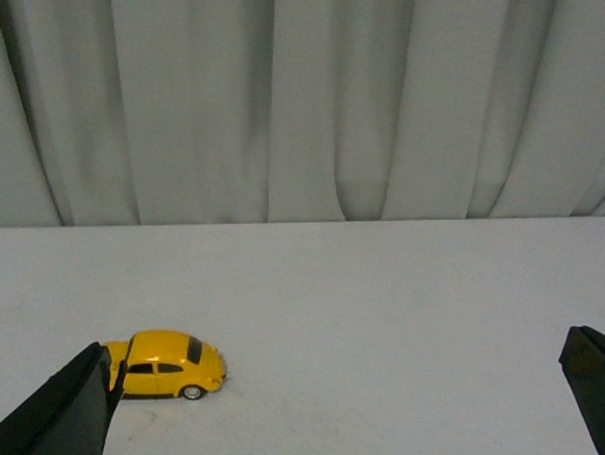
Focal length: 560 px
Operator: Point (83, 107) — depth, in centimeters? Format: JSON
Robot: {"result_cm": 54.8}
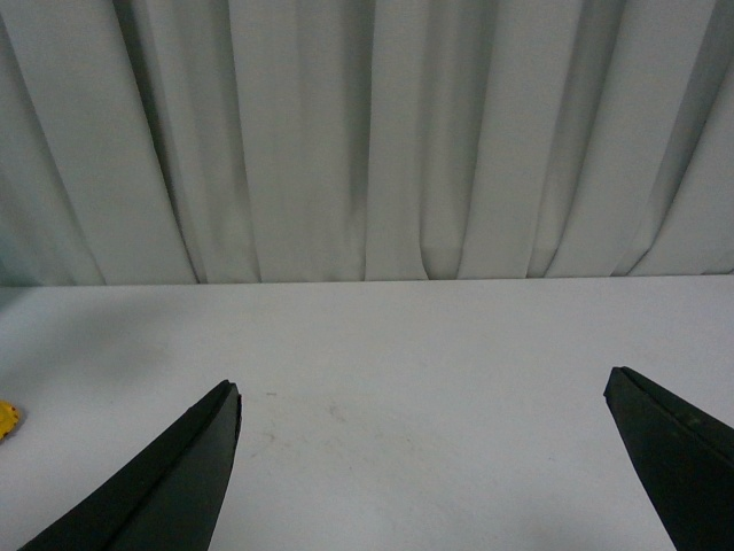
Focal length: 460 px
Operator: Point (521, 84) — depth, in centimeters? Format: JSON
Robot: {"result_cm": 47.1}
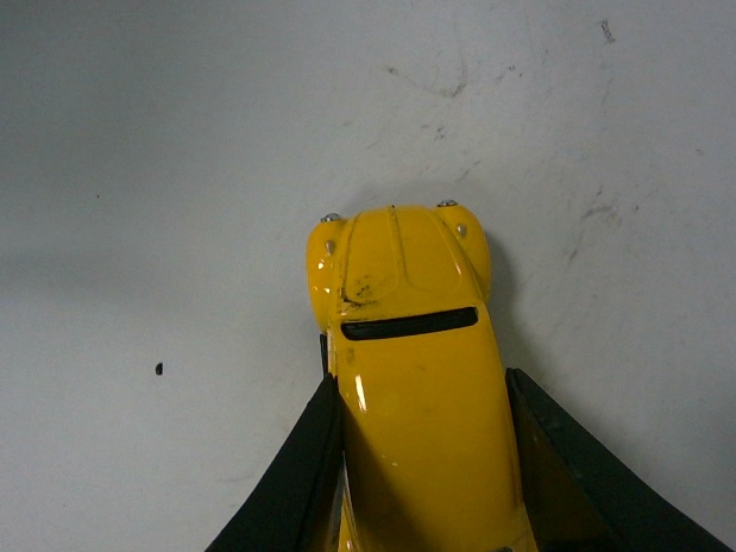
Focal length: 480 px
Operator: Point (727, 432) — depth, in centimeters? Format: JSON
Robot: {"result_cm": 12.2}
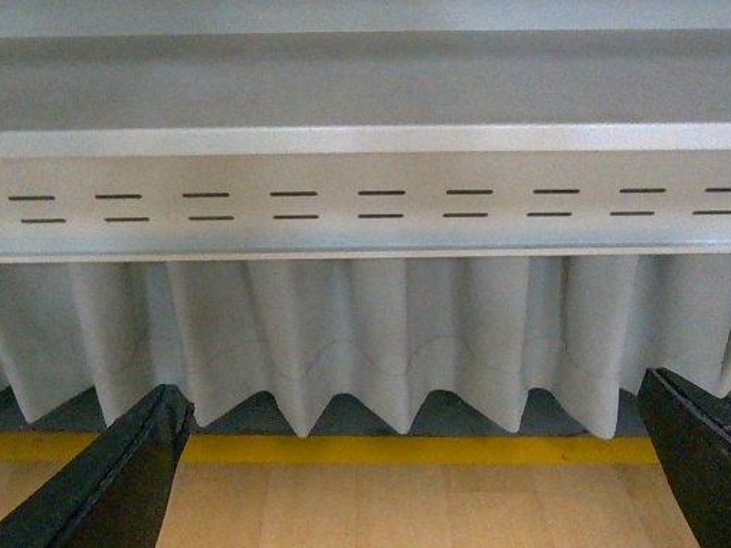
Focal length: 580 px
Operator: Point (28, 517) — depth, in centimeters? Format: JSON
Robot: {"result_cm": 6.7}
